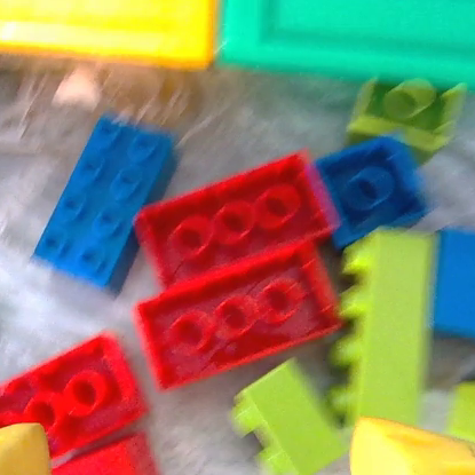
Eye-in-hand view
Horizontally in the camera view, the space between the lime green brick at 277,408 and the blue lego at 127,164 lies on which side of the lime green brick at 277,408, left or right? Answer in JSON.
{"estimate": "left"}

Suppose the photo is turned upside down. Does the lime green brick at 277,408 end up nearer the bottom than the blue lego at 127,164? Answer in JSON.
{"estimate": "no"}

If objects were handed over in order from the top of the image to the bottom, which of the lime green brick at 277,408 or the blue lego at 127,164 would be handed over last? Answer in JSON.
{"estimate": "the lime green brick"}

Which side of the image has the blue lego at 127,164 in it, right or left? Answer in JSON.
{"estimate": "left"}

